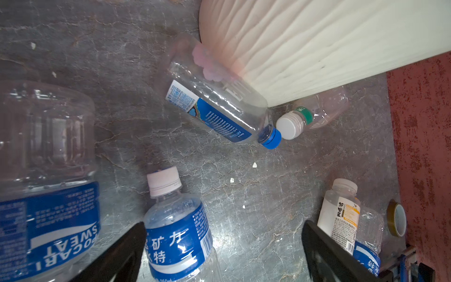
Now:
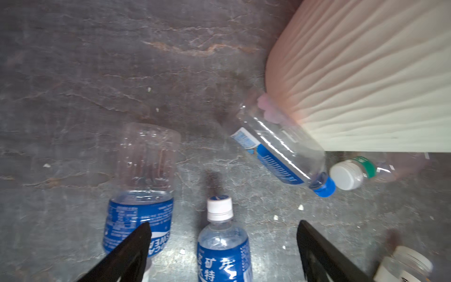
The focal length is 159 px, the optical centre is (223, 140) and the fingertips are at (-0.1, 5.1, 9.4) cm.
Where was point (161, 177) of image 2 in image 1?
[62, 154]
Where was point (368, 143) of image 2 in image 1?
[302, 82]
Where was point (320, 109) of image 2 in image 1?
[256, 51]
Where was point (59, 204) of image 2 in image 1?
out of view
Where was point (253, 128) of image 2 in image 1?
[187, 80]
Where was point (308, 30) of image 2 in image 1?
out of view
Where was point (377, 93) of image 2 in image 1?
[304, 12]
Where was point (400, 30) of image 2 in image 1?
out of view
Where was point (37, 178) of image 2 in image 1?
out of view
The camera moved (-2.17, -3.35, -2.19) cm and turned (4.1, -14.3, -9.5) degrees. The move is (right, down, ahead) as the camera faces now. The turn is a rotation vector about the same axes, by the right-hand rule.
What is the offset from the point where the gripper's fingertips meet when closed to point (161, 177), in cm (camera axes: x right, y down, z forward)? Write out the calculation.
Same point in image 1: (62, 154)
Lens distortion: small
Corrected for the turn = (62, 154) rotated by (-4.1, 14.3, 9.5) degrees = (126, 143)
Shift in x = 126 − 161 = -35 px
Pixels from centre = 126 − 223 = -97 px
Depth = (focal length × move right − pixels from centre × move ahead) ÷ shift = (159 × (-2.17) − (-97) × (-2.19)) ÷ (-35) = (-345.03 − 212.43) ÷ (-35) = -557.46 ÷ (-35) = 15.9 cm
Right of the camera = (x − centre x) × depth ÷ focal length = (161 − 223) × 15.9 ÷ 159 = -6.2 cm
Down from the camera = (y − centre y) × depth ÷ focal length = (177 − 140) × 15.9 ÷ 159 = 3.7 cm
From the fingertips = (right, down, depth) − fingertips = (-6.2, 3.7, 15.9) − (-0.1, 5.1, 9.4) = (-6.1, -1.4, 6.5) cm
Would closing now pinch that exact spot? no
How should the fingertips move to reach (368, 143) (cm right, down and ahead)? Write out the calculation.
Same point in image 1: (302, 82)
Lens distortion: small, but non-square pixels can throw off triangulation
Estimated depth ≈ 17.7 cm
Right of the camera = (x − centre x) × depth ÷ focal length = (368 − 223) × 17.7 ÷ 159 = 16.1 cm
Down from the camera = (y − centre y) × depth ÷ focal length = (143 − 140) × 17.7 ÷ 159 = 0.3 cm
From the fingertips = (right, down, depth) − fingertips = (16.1, 0.3, 17.7) − (-0.1, 5.1, 9.4) = (16.2, -4.8, 8.3) cm
Would closing now pinch that exact spot? no
